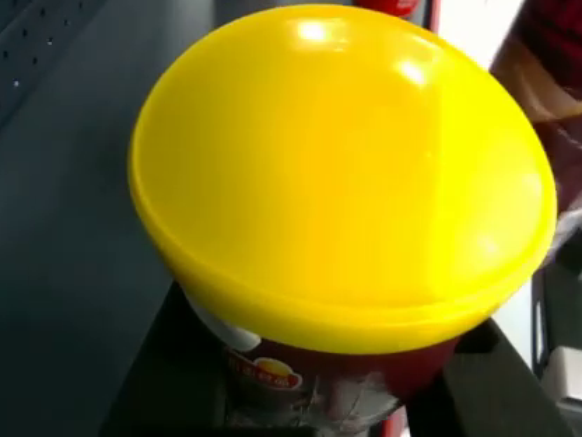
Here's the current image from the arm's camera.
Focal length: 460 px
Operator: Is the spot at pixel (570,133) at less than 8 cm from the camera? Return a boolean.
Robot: false
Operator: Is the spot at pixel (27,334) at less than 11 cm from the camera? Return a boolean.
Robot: false
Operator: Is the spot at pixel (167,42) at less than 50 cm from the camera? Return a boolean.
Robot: true
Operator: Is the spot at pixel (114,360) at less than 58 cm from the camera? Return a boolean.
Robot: true
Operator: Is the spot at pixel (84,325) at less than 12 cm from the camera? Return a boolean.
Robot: false
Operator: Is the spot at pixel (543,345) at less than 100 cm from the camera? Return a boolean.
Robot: true
